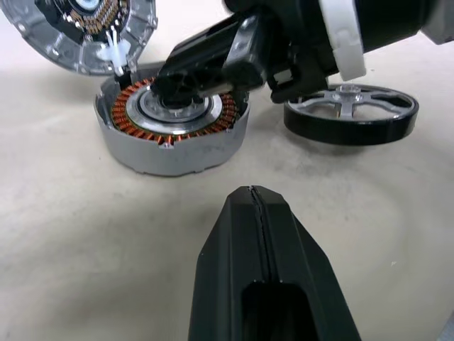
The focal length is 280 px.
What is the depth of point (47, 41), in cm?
15.0
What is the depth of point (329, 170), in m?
0.175
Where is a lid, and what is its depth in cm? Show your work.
Pixel: (90, 37)
Edge pixels: (23, 37), (150, 37)
Span in pixels = 150 − 23 = 127 px
Physical span ≈ 7.6 cm
Depth = focal length × physical span ÷ span in pixels = 280 × 7.6 ÷ 127 = 16.8 cm
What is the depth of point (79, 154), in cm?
17.2
